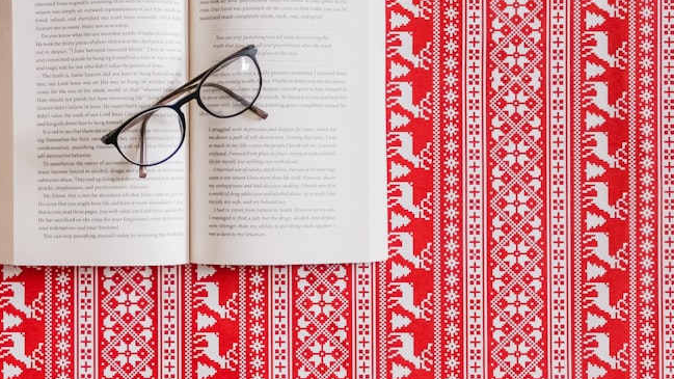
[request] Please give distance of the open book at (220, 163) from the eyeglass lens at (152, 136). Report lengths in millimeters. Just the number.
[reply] 52
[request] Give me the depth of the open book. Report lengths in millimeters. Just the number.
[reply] 1153
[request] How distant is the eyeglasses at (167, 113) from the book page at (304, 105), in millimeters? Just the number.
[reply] 96
